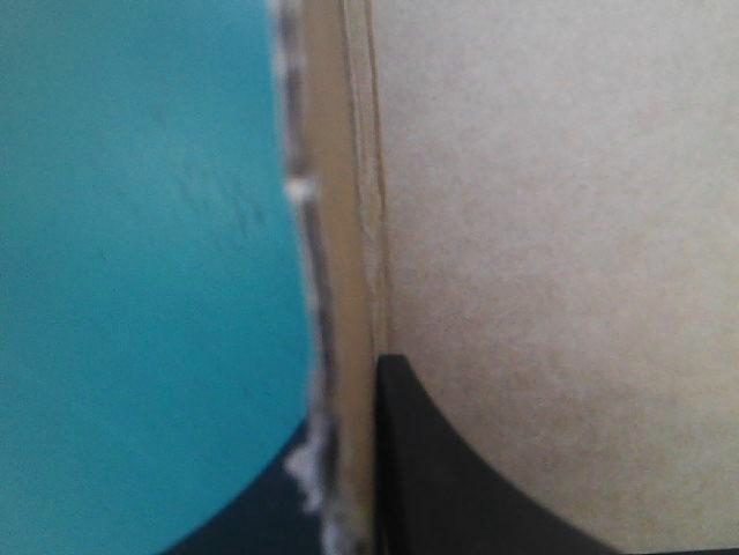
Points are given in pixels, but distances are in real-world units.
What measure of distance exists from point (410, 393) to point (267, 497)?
0.114 ft

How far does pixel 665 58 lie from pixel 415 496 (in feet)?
0.467

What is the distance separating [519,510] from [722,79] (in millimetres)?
140

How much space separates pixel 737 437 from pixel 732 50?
0.364ft

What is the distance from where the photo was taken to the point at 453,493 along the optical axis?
0.070 metres

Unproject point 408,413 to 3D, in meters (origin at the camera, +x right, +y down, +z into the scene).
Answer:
(0.007, 0.026, 0.091)

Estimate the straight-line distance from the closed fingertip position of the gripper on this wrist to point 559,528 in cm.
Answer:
6.2

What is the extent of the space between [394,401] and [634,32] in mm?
126

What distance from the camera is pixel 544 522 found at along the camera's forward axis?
0.063m

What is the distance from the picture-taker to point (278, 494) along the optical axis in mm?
71

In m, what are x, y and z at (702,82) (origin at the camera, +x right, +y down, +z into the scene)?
(0.091, -0.045, 0.156)

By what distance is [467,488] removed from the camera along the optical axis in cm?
7.1

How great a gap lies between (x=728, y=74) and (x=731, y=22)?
0.52 inches

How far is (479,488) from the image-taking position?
71 mm

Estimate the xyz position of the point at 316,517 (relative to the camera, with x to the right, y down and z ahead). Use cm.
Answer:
(-0.5, 3.1, 6.6)

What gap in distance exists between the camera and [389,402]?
9.5cm

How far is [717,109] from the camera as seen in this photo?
6.14 inches

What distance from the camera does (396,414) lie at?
91 mm

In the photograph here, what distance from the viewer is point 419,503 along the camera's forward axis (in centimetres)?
6.8

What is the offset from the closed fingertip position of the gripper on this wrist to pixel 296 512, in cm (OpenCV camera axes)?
(-1.0, -0.1, -5.4)
